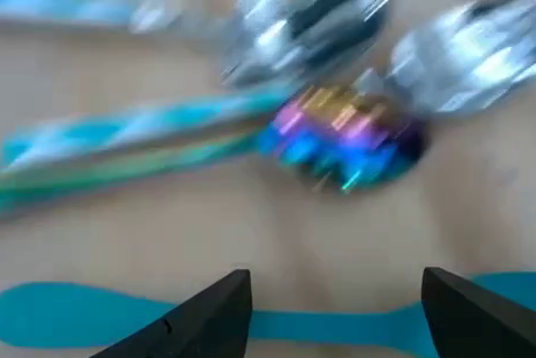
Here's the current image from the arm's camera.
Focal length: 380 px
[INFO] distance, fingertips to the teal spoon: 8.4 centimeters
